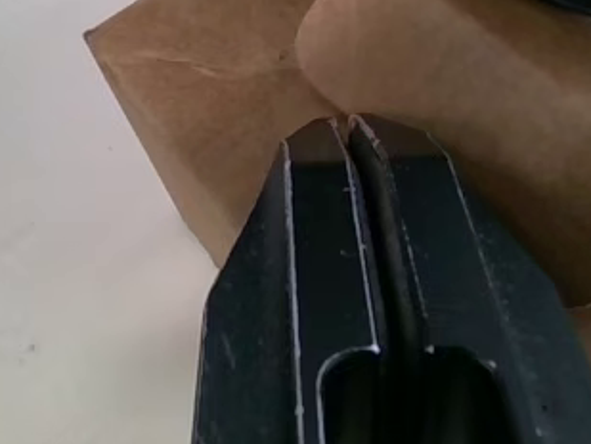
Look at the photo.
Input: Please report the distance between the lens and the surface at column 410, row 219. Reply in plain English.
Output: About 7.5 centimetres.
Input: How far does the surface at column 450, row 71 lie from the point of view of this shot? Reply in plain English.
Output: Somewhere near 9.4 centimetres.
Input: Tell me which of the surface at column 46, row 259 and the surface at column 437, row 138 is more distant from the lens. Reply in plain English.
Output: It's the surface at column 46, row 259.
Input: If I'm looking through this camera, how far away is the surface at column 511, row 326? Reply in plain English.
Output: I'd estimate 6.4 centimetres.
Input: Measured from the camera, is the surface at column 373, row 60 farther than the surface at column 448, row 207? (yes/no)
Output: yes
